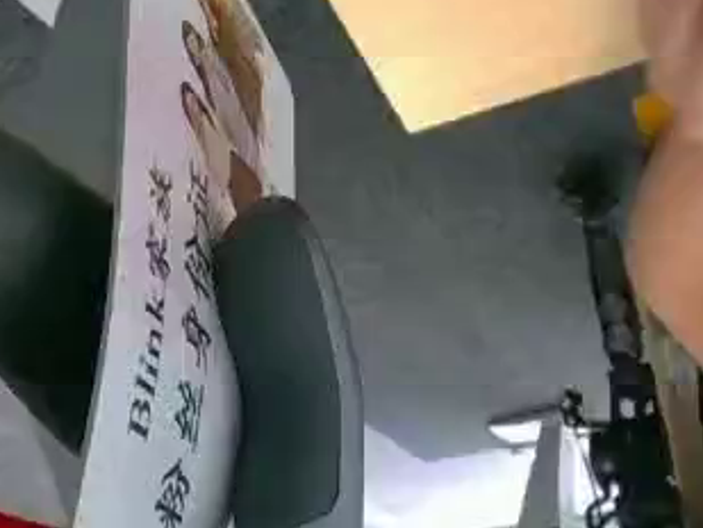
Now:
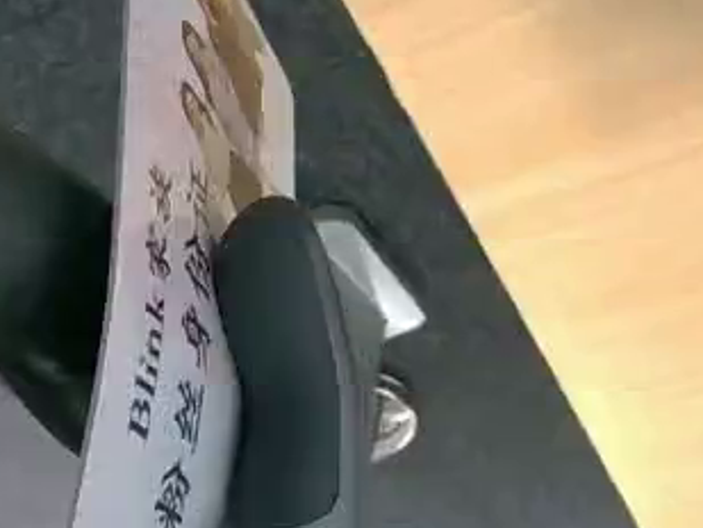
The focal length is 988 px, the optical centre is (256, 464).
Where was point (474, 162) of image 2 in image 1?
out of view
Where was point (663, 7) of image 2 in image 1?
out of view
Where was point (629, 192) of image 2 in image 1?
out of view
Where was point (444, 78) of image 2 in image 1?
out of view
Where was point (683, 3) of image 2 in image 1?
out of view
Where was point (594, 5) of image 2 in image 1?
out of view
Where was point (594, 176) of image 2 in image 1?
out of view
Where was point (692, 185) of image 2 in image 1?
out of view
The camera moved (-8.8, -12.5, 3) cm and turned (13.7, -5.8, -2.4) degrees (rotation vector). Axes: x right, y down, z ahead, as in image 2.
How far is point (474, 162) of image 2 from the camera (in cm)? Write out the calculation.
Match in image 1: out of view, so can't triangulate
Depth by eye ≈ 28.0 cm
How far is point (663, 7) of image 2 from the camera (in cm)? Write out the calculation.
Match in image 1: out of view, so can't triangulate
Depth by eye ≈ 23.5 cm
